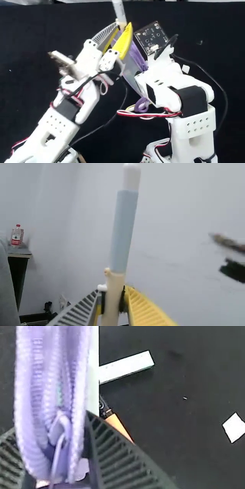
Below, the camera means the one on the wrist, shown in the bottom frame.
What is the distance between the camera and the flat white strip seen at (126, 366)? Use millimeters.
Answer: About 310 mm from the camera.
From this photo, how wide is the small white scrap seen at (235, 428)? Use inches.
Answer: About 1 in, judging by the image.
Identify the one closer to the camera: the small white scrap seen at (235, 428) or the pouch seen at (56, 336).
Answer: The pouch.
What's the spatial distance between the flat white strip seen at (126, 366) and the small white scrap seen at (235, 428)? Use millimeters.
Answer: About 128 mm, straight-line.
